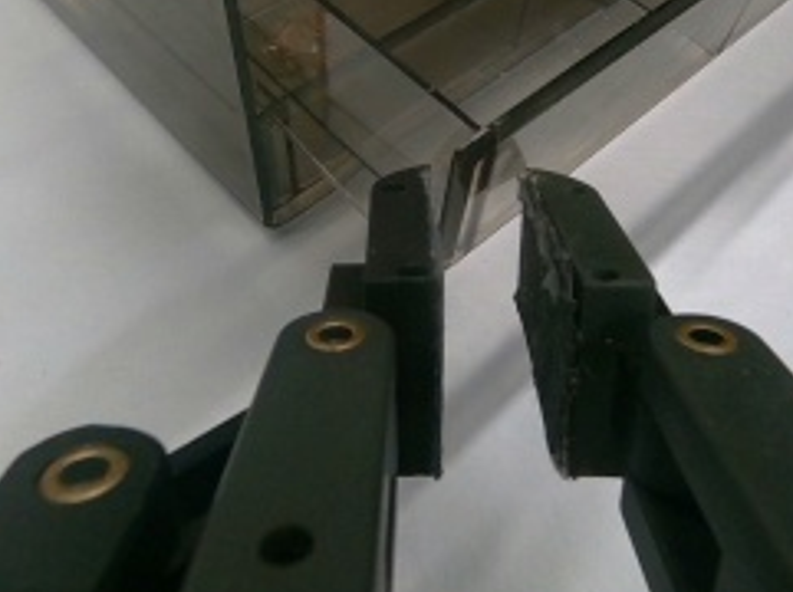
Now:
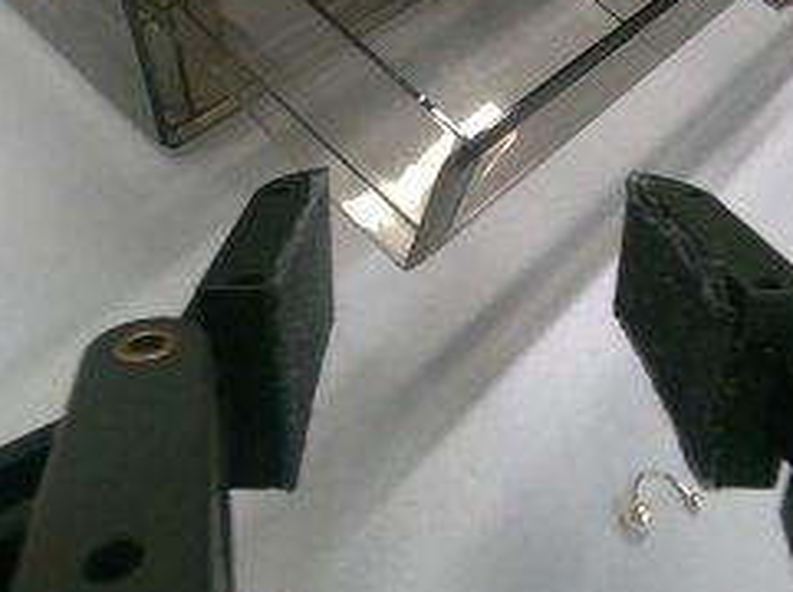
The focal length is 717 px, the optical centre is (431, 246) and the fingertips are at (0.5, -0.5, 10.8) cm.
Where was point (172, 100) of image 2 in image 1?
[279, 183]
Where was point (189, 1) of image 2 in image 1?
[301, 91]
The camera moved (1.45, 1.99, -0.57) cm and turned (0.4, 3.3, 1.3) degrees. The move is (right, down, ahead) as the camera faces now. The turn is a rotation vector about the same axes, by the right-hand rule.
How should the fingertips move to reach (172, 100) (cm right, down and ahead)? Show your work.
Match in image 1: (279, 183)
Lens distortion: small
Corrected for the turn = (279, 183) rotated by (-0.4, -3.3, -1.3) degrees = (234, 191)
Disparity in y = 191 - 100 = 91 px
Pixels from centre = 191 - 246 = -55 px
Depth = (focal length * move down - pixels from centre * move ahead) / disparity = (717 * 1.99 - (-55) * (-0.57)) / 91 = (1426.83 - 31.35) / 91 = 1395.48 / 91 = 15.3 cm
Right of the camera = (x - centre x) * depth / focal length = (172 - 431) * 15.3 / 717 = -5.5 cm
Down from the camera = (y - centre y) * depth / focal length = (100 - 246) * 15.3 / 717 = -3.1 cm
Offset = (right, down, depth) - fingertips = (-5.5, -3.1, 15.3) - (0.5, -0.5, 10.8) = (-6.0, -2.6, 4.5) cm
Between the fingers? no
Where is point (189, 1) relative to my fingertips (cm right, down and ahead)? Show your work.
Match in image 1: (301, 91)
Lens distortion: small
Corrected for the turn = (301, 91) rotated by (-0.4, -3.3, -1.3) degrees = (255, 98)
Disparity in y = 98 - 1 = 97 px
Pixels from centre = 98 - 246 = -148 px
Depth = (focal length * move down - pixels from centre * move ahead) / disparity = (717 * 1.99 - (-148) * (-0.57)) / 97 = (1426.83 - 84.36) / 97 = 1342.47 / 97 = 13.8 cm
Right of the camera = (x - centre x) * depth / focal length = (189 - 431) * 13.8 / 717 = -4.7 cm
Down from the camera = (y - centre y) * depth / focal length = (1 - 246) * 13.8 / 717 = -4.7 cm
Offset = (right, down, depth) - fingertips = (-4.7, -4.7, 13.8) - (0.5, -0.5, 10.8) = (-5.2, -4.2, 3.0) cm
Between the fingers? no
